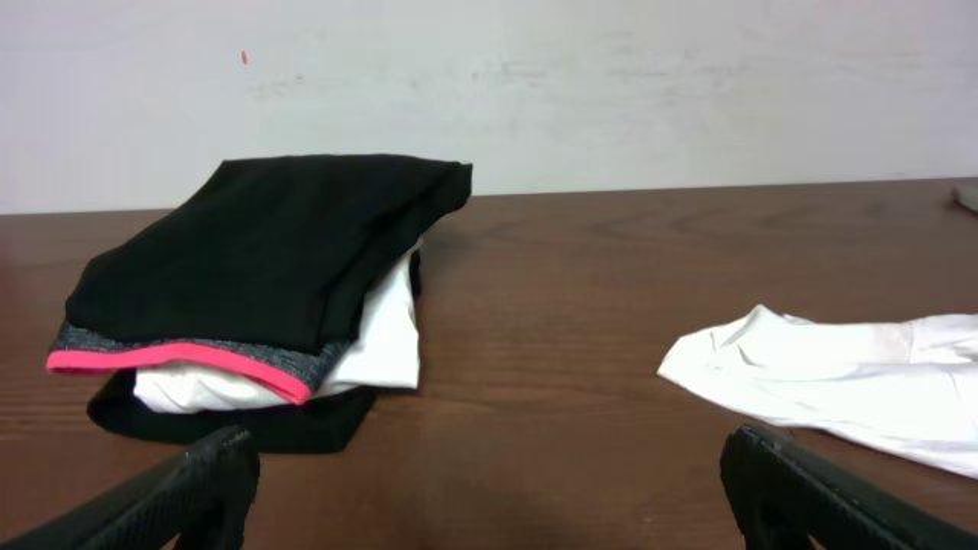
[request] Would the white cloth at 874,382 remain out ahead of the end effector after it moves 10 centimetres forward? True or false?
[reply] true
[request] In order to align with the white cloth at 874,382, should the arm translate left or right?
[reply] right
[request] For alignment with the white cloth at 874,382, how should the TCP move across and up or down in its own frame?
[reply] right 24.4 centimetres; down 12.7 centimetres
